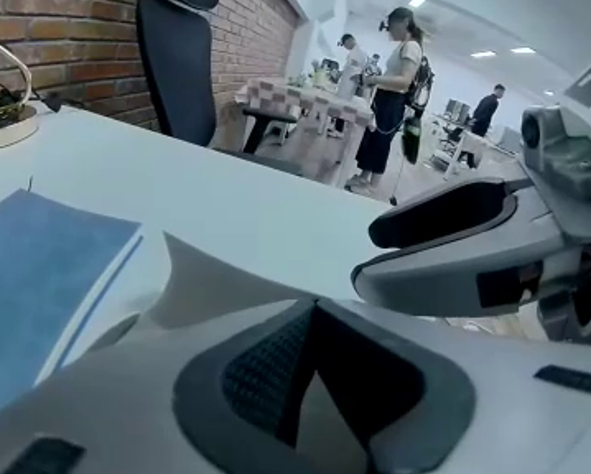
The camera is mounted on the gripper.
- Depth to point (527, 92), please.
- 3.353 meters
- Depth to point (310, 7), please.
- 1.816 meters
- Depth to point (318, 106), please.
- 1.319 meters
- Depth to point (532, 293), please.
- 0.080 meters
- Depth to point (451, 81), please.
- 3.747 meters
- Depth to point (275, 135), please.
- 2.622 meters
